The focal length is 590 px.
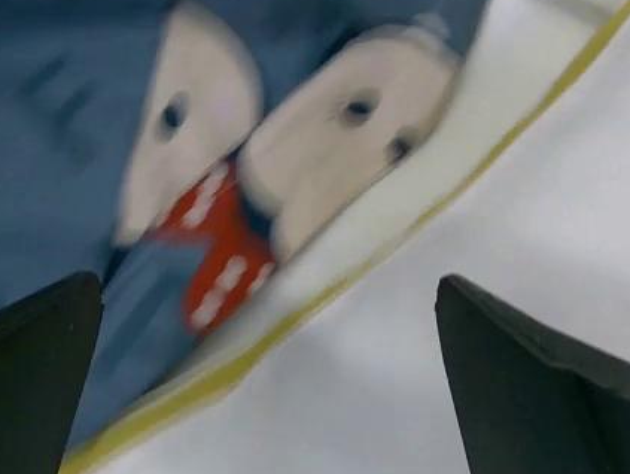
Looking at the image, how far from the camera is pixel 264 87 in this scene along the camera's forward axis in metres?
0.294

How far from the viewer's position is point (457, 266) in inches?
11.56

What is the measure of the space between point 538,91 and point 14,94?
27.6 centimetres

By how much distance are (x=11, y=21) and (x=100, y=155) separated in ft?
0.273

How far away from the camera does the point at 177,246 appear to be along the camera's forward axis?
28.3cm

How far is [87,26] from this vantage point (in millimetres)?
290

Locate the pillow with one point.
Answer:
(603, 201)

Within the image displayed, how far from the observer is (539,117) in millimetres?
307

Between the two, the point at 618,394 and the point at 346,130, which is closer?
the point at 618,394

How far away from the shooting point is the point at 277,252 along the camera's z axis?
0.290m

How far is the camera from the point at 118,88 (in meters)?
0.291

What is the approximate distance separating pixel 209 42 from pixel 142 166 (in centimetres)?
7.3

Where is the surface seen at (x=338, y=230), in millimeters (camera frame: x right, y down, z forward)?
(12, -4, 306)

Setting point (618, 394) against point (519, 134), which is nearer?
point (618, 394)

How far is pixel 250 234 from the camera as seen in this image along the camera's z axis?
28.7cm

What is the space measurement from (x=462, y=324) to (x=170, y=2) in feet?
0.794

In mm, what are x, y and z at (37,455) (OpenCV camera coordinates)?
(-54, 43, 111)
